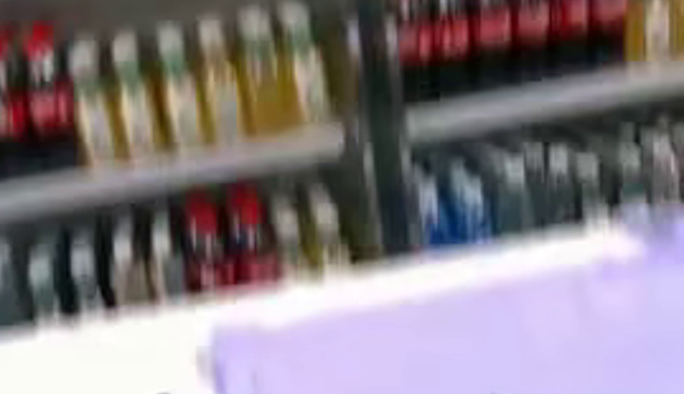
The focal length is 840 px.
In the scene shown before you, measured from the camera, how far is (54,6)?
1.315 m

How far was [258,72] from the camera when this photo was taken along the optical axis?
1300mm

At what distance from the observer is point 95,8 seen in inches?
52.46

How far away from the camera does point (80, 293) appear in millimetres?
1123

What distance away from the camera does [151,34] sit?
135.1cm
